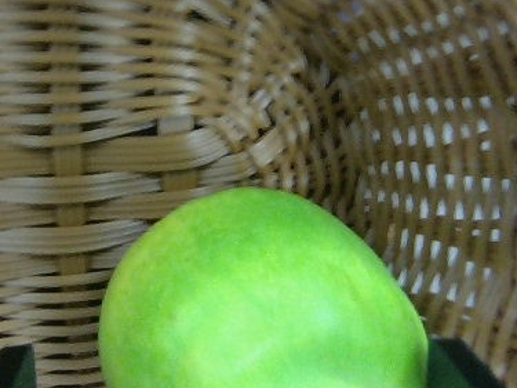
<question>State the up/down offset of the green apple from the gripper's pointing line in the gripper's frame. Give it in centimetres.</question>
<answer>1.3 cm up</answer>
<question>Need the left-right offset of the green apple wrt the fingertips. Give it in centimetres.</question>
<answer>0.6 cm to the right</answer>
